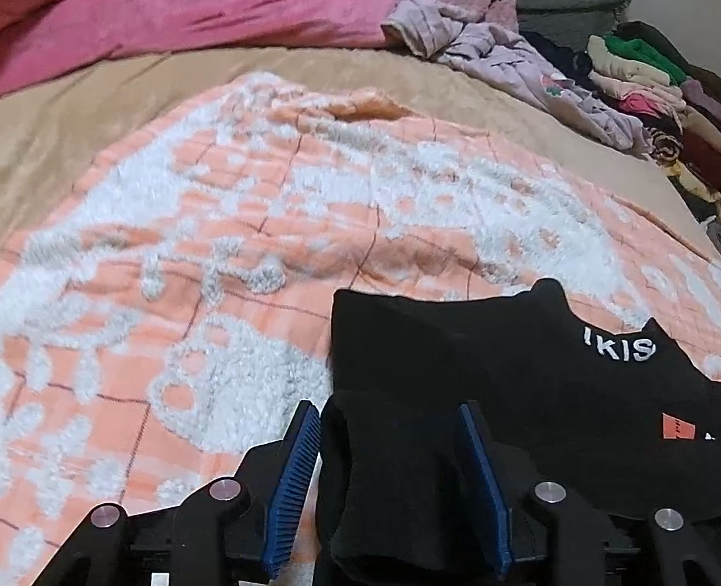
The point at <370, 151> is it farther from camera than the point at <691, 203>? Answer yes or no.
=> no
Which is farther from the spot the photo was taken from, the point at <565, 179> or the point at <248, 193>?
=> point at <565, 179>
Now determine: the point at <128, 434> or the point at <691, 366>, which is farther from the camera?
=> point at <691, 366>
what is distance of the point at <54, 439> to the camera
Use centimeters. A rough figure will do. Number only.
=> 14
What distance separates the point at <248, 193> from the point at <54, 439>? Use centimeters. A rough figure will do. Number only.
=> 22
